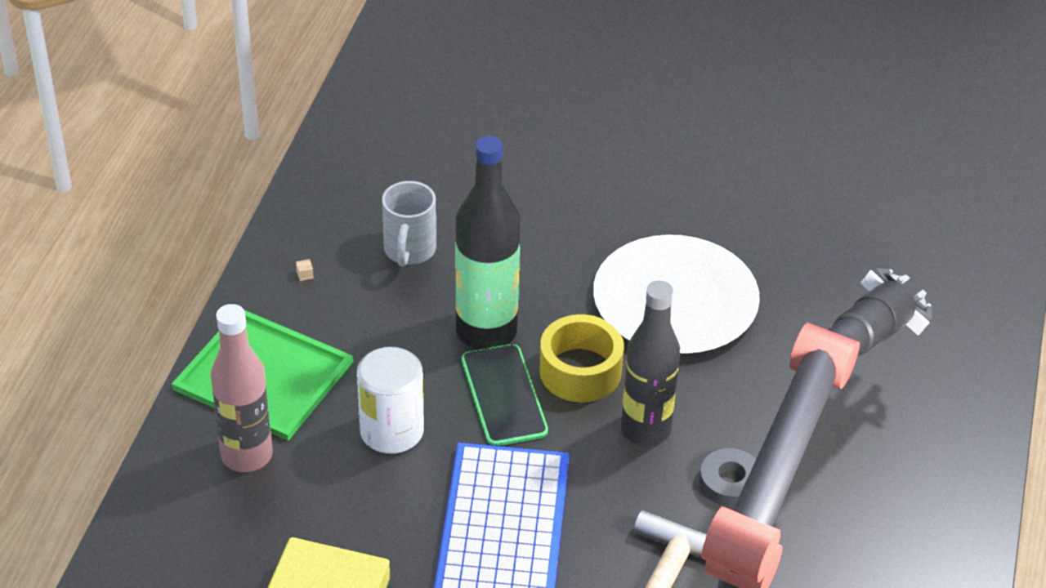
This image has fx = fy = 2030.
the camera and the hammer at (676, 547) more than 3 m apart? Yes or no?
no

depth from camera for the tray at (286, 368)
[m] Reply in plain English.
The depth is 2.45 m.

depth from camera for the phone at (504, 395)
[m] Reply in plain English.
2.42 m or so.

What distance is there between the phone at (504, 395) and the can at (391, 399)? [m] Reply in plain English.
I get 0.18 m.

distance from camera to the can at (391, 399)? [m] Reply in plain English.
It's roughly 2.29 m from the lens.

